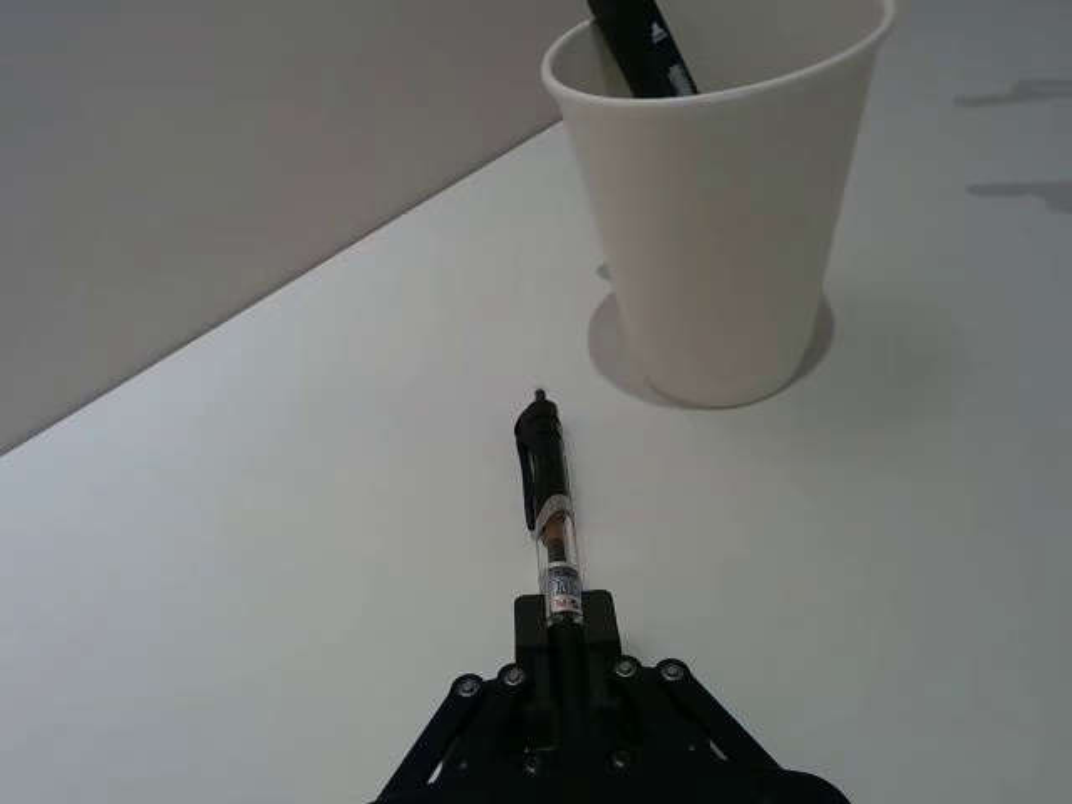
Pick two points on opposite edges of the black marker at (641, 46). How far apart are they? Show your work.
True size ≈ 1.6 cm
Opposite edges: (616, 60), (669, 33)
Apparent size = sqrt((669 - 616)^2 + (60 - 33)^2) = 59 px
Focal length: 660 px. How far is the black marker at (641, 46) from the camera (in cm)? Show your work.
Distance from the camera = focal length * true size / apparent size = 660 * 1.6 / 59 = 17.9 cm
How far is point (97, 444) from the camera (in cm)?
29.0
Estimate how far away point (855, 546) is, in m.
0.180
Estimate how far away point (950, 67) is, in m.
0.366
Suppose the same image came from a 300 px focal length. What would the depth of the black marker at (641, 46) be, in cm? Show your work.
Distance from the camera = focal length * true size / apparent size = 300 * 1.6 / 59 = 8.1 cm
